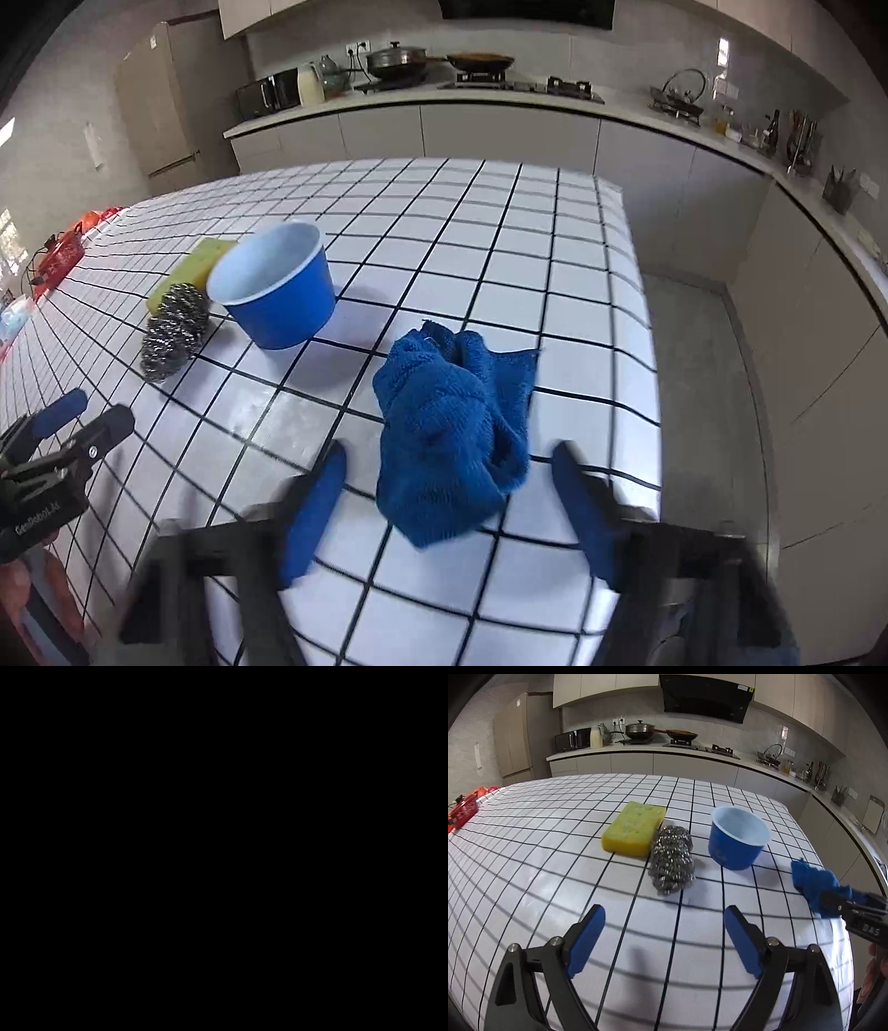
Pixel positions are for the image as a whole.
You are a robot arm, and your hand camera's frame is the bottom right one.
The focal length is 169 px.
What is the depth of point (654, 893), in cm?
17.0
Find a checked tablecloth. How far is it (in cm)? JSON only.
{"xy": [558, 866], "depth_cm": 18.7}
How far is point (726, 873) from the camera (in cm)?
19.4
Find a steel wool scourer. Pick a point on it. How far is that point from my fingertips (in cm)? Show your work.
Where the fingertips would meet: pixel (662, 905), depth ≈ 13.1 cm
Steel wool scourer: pixel (672, 863), depth ≈ 15.8 cm
Ahead = object depth - fingertip depth = 15.8 - 13.1 = 2.7 cm
Right of the fingertips ≈ 1.0 cm
Down from the fingertips ≈ -3.2 cm
Total distance = √(ahead² + right² + down²) = √(2.7² + 1.0² + (-3.2)²) = 4.3 cm
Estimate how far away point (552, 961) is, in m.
0.05
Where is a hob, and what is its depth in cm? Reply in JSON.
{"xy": [682, 743], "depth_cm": 134.5}
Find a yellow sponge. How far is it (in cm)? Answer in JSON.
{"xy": [634, 830], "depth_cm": 20.6}
